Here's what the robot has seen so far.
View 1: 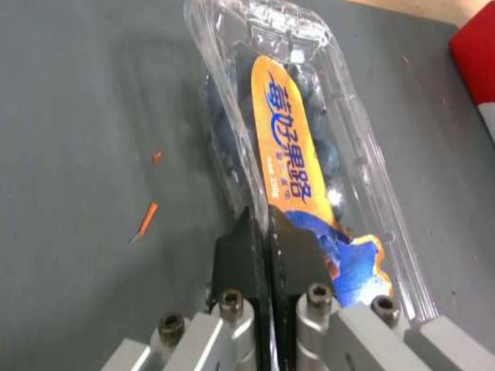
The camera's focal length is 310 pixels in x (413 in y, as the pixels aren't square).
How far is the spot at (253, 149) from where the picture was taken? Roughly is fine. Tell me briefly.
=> About 153 millimeters from the camera.
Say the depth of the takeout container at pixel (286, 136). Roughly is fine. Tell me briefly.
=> I'd say 166 millimeters.
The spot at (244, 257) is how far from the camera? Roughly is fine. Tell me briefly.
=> About 112 millimeters from the camera.
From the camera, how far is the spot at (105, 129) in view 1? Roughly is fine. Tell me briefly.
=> Close to 143 millimeters.
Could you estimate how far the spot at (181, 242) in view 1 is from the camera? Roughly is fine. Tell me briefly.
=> About 141 millimeters.
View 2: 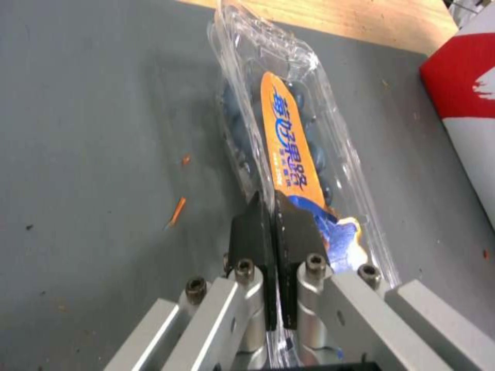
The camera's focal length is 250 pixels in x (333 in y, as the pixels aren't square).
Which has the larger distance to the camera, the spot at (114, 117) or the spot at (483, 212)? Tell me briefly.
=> Looks like the spot at (483, 212).
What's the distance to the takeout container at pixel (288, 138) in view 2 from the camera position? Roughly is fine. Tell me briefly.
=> The depth is 163 millimeters.
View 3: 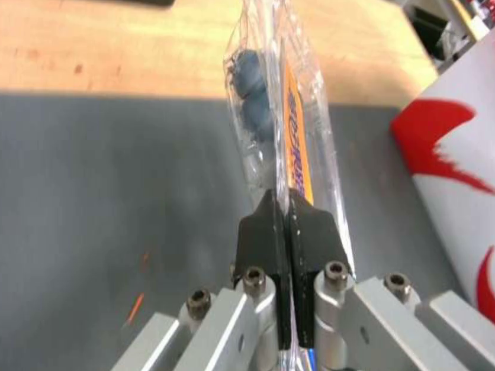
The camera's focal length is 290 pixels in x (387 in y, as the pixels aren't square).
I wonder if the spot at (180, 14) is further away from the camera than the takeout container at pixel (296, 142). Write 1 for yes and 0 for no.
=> 1
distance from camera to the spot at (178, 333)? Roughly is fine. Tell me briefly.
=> The depth is 81 millimeters.
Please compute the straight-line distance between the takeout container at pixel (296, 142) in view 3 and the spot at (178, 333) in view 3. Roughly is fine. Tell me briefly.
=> It's about 90 millimeters.
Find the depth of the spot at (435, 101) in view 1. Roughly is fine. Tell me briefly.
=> Looks like 312 millimeters.
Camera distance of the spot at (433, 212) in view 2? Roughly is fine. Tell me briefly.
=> Roughly 251 millimeters.
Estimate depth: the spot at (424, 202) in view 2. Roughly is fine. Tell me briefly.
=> Roughly 250 millimeters from the viewpoint.
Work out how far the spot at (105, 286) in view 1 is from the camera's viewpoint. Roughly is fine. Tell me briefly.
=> I'd say 120 millimeters.
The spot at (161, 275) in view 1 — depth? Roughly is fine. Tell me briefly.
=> 132 millimeters, roughly.
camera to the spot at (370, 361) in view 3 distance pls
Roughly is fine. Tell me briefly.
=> 76 millimeters, roughly.
